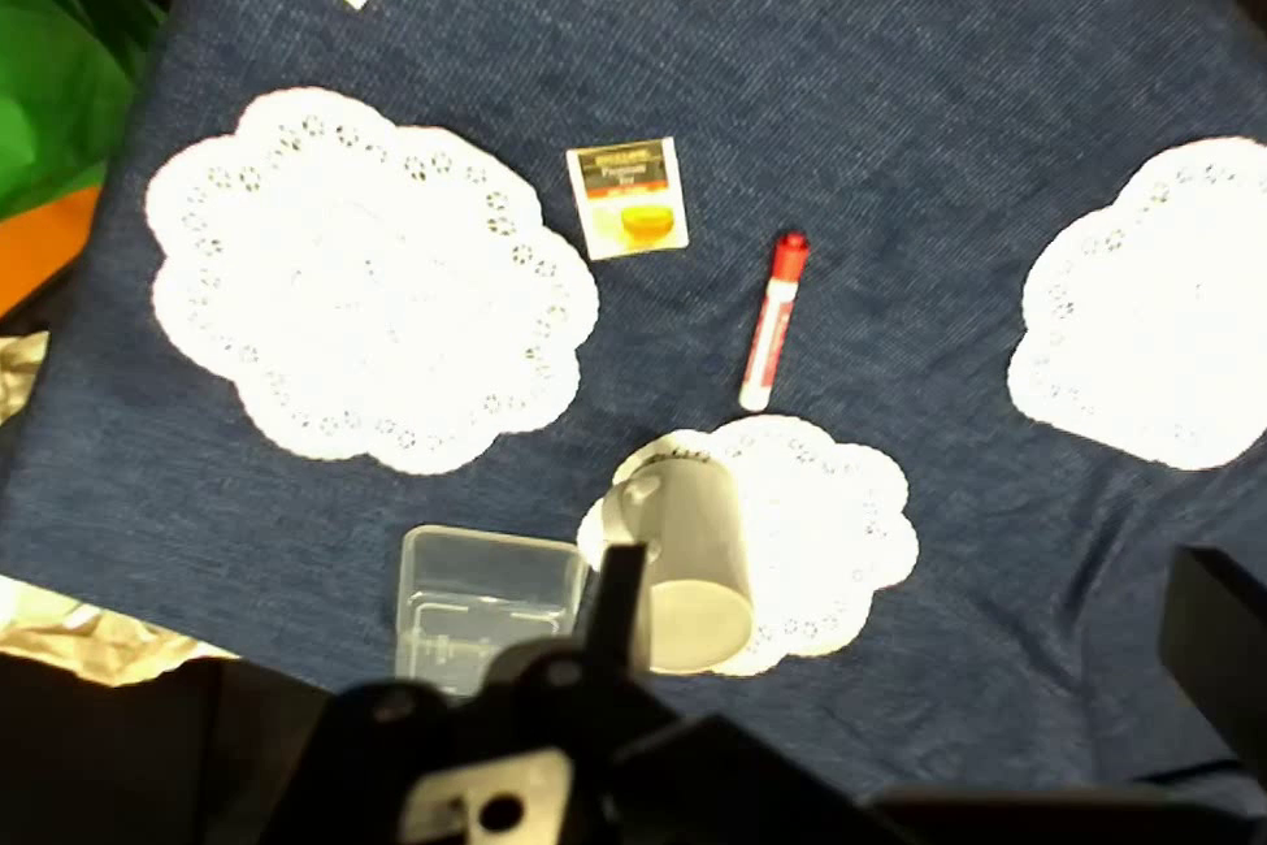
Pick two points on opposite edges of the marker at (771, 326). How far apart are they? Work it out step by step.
Physical size ≈ 11.6 cm
Endpoints: (749, 409), (797, 231)
Size in pixels = √((797 - 749)² + (409 - 231)²) = 184 px
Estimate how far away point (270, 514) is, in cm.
65.5
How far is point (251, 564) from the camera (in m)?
0.686
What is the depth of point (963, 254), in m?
0.566
